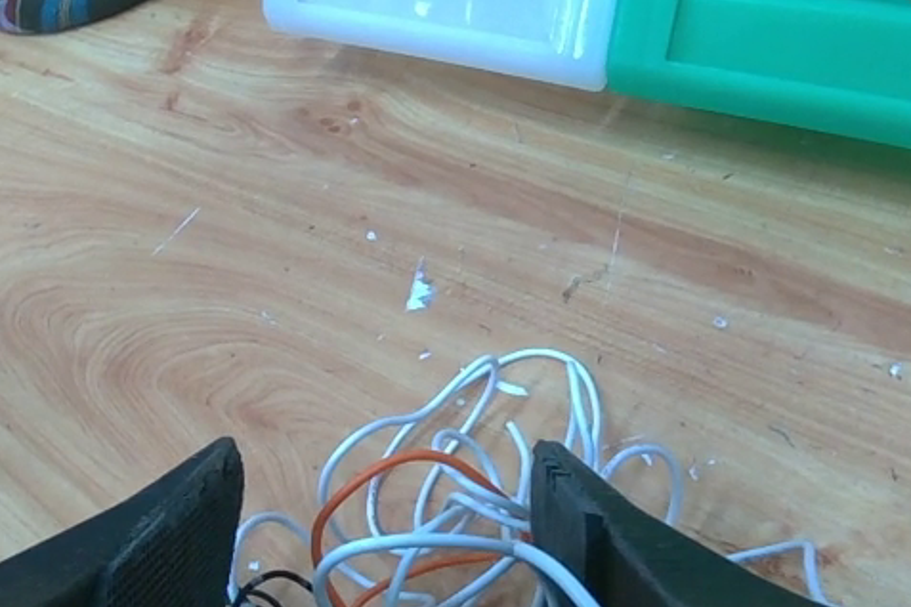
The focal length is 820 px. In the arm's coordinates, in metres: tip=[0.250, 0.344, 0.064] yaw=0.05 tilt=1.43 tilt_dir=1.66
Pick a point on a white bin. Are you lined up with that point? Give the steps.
White bin: at (508, 14)
Where the gripper would land if lowered straight down: (454, 554)
Offset right in the picture ≈ 0.028 m
Offset up in the picture ≈ 0.135 m
Picture right, in the arm's axes = (cos(yaw), sin(yaw)) = (cos(0.05), sin(0.05)) = (0.999, 0.050)
Picture up, in the arm's axes = (-sin(yaw), cos(yaw)) = (-0.050, 0.999)
Move = offset right × picture right + offset up × picture up = 0.028 × (0.999, 0.050) + 0.135 × (-0.050, 0.999) = (0.021, 0.136) m
Goal = tip + move = (0.250, 0.344) + (0.021, 0.136) = (0.271, 0.480) m
Length of the move = √(0.021² + 0.136²) = 0.138 m
Lined up (within 0.02 m)? 0.138 ≥ 0.02, so no
